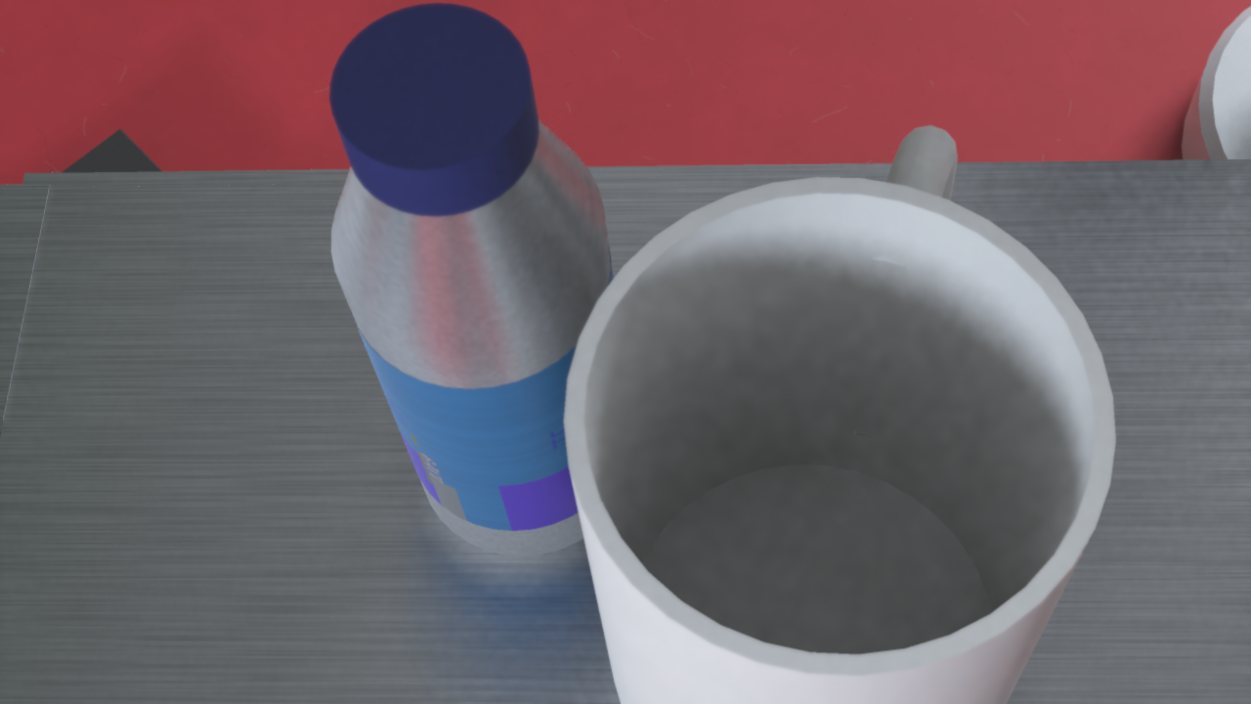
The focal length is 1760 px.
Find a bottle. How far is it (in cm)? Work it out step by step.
Pixel: (467, 266)
Edges: (358, 327), (606, 229)
Size in pixels = sqrt((606 - 358)**2 + (327 - 229)**2) = 267 px
True size ~ 4.5 cm
Distance = focal length * true size / size in pixels = 1760 * 4.5 / 267 = 29.7 cm
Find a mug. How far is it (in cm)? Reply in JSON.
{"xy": [835, 447], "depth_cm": 36.5}
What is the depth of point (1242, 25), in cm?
64.9
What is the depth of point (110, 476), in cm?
38.7
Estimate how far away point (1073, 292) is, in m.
0.39
